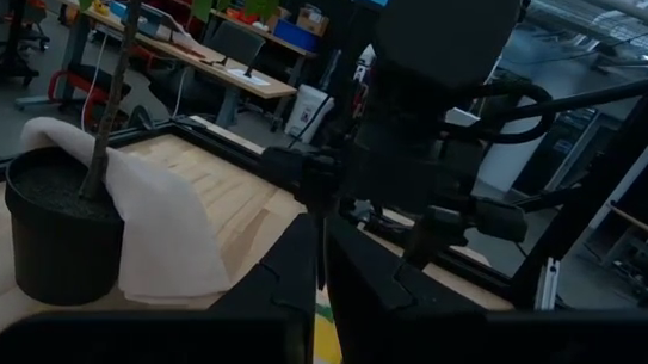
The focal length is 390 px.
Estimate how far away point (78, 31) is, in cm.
331.7
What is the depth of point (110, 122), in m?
0.330
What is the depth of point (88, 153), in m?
0.348
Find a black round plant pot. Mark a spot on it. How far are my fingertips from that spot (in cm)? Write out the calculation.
Where the fingertips would meet: pixel (321, 236), depth ≈ 11.0 cm
Black round plant pot: pixel (62, 238), depth ≈ 29.4 cm
Forward = object depth - fingertip depth = 29.4 - 11.0 = 18.4 cm
Right of the fingertips ≈ -18.1 cm
Down from the fingertips ≈ 3.4 cm
Distance = sqrt(forward^2 + right^2 + down^2) = sqrt(18.4^2 + (-18.1)^2 + 3.4^2) = 26.0 cm
